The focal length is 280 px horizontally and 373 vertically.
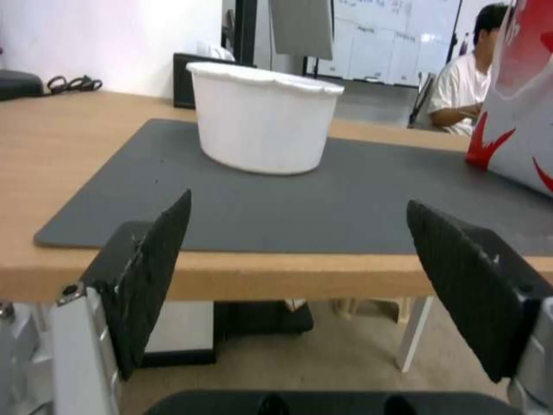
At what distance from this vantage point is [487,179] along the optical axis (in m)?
0.515

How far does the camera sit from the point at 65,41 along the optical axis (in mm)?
709

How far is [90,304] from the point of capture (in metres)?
0.073

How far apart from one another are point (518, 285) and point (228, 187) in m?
0.288

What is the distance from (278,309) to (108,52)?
987 millimetres

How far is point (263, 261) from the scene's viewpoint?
0.236 metres

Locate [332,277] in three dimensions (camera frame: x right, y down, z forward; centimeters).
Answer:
(4.9, 4.6, 24.4)

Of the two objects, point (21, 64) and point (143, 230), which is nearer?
point (143, 230)

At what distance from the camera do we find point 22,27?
68.7 cm

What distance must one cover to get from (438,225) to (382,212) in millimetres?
238

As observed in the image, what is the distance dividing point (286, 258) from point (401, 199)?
0.211 meters

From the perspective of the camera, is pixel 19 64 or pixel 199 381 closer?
pixel 19 64

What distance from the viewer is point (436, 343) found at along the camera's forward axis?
53.01 inches

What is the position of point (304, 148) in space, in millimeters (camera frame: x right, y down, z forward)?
(39, -60, 379)

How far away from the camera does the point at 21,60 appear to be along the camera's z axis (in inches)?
27.72

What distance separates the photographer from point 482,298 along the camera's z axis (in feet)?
0.277

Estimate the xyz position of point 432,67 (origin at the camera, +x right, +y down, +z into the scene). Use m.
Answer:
(1.728, -1.159, 3.072)

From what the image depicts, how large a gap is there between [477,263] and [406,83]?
3419mm

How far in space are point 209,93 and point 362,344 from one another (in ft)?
3.927

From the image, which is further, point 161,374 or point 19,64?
point 161,374

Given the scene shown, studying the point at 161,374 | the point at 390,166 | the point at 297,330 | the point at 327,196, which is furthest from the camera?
the point at 297,330

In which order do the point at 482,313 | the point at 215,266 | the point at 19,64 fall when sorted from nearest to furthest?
the point at 482,313 → the point at 215,266 → the point at 19,64

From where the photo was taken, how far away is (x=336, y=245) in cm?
26.4
